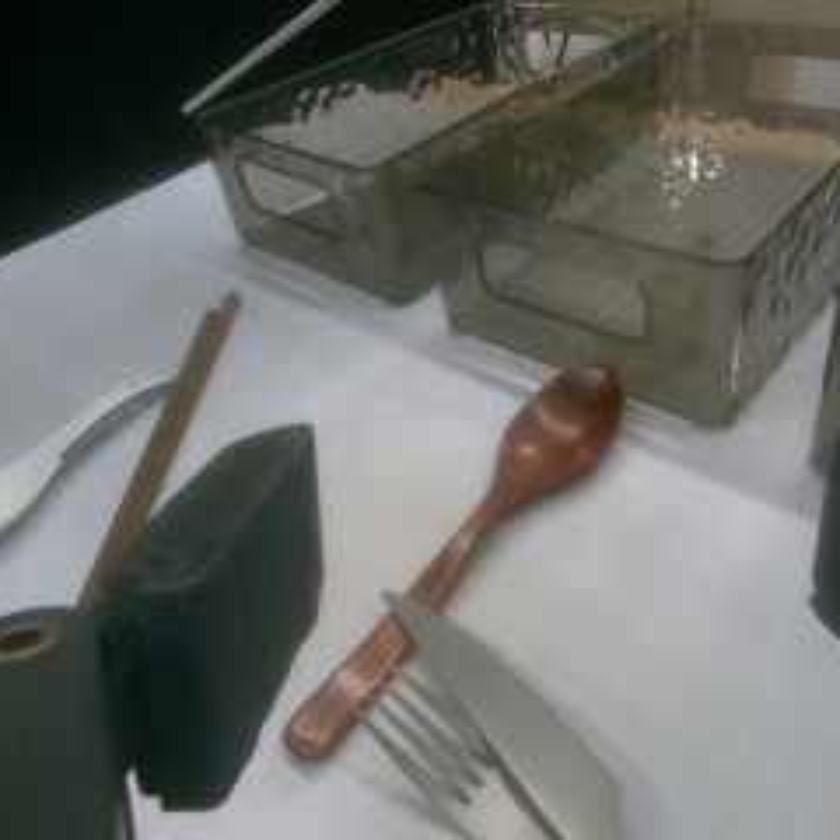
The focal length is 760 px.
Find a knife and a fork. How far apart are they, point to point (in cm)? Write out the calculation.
Knife: pixel (568, 782), depth ≈ 20.0 cm
Fork: pixel (446, 761), depth ≈ 21.5 cm
Gap across the image ≈ 3.3 cm
Depth gap = 21.5 - 20.0 = 1.5 cm
Total distance = sqrt(gap across the image^2 + depth gap^2) = sqrt(3.3^2 + 1.5^2) = 3.6 cm
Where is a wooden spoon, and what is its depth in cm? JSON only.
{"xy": [565, 425], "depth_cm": 29.1}
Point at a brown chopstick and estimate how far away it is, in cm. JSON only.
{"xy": [141, 491], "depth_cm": 31.3}
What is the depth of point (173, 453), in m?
0.332
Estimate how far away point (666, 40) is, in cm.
44.9
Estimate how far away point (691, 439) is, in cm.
30.1
